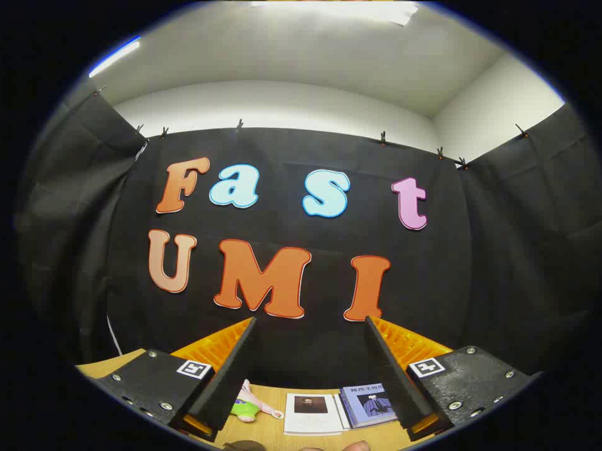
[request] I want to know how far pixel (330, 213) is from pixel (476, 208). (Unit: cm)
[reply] about 89.3 cm
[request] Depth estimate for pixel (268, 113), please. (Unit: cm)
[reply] about 170.0 cm
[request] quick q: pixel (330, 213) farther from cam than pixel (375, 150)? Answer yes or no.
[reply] no
